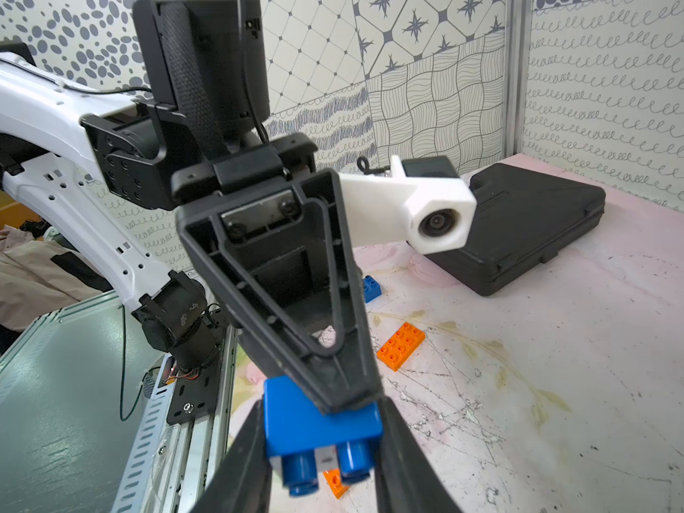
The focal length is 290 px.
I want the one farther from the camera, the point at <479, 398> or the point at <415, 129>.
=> The point at <415, 129> is more distant.
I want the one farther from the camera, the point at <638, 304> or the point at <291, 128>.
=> The point at <291, 128> is more distant.
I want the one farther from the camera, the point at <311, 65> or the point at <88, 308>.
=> The point at <88, 308> is more distant.
